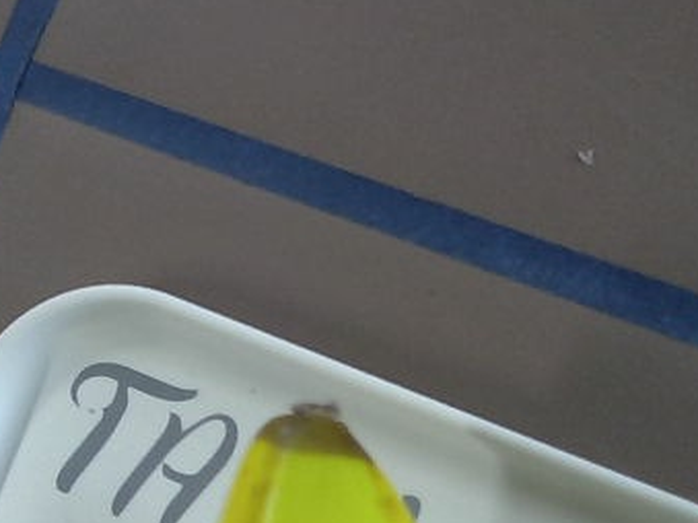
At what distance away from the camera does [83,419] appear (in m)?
0.200

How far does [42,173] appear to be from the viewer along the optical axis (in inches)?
8.42

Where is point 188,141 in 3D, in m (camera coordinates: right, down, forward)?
(-0.035, -0.027, 0.211)

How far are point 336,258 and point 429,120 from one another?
0.034m

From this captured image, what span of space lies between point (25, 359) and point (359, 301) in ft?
0.237

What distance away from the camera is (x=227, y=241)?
0.676ft

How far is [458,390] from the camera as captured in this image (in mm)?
195

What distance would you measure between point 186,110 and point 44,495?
9.0 cm

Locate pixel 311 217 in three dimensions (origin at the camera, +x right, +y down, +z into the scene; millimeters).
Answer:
(-8, -9, 205)

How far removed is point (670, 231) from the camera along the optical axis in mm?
197

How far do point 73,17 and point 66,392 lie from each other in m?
0.086

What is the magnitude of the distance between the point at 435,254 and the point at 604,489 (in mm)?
56

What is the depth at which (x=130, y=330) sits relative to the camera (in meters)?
0.200

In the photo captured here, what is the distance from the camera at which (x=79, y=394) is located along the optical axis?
0.660 feet

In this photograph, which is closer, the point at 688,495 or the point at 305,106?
the point at 688,495

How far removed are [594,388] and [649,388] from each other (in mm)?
10

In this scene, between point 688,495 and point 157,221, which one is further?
point 157,221

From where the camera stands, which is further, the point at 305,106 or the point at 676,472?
the point at 305,106

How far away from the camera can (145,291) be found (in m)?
0.196

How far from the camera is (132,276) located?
207 millimetres

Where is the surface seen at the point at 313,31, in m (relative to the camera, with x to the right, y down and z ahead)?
(-0.008, -0.049, 0.212)
